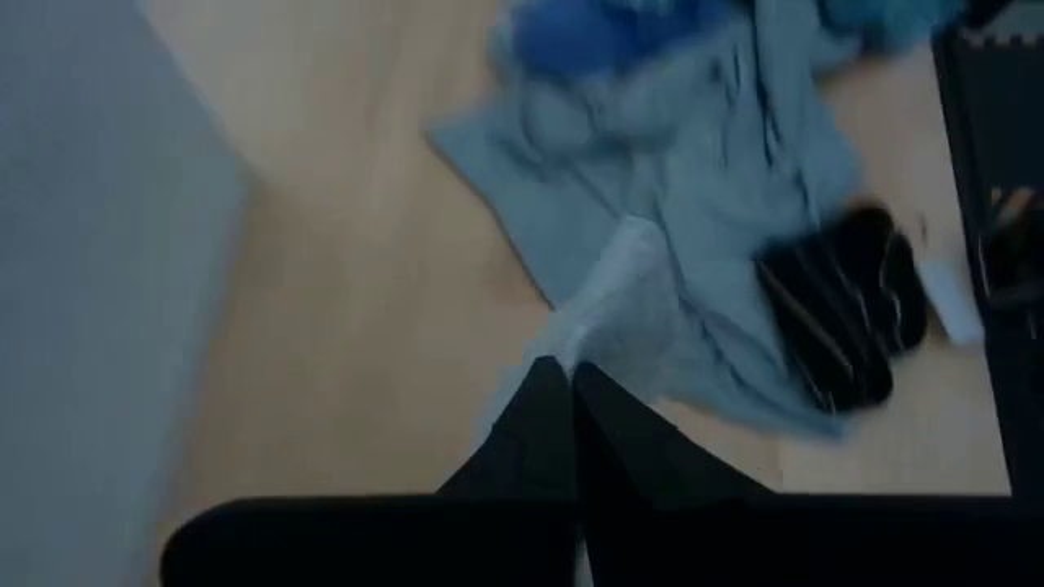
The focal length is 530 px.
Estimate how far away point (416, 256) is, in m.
0.33
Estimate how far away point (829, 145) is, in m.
0.32
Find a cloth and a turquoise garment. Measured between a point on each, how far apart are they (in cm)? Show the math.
Cloth: pixel (839, 278), depth ~ 29.1 cm
Turquoise garment: pixel (694, 145), depth ~ 31.7 cm
Gap across the image ~ 10.8 cm
Depth gap = 31.7 - 29.1 = 2.6 cm
Distance = sqrt(gap across the image**2 + depth gap**2) = sqrt(10.8**2 + 2.6**2) = 11.1 cm
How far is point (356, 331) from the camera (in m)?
0.31
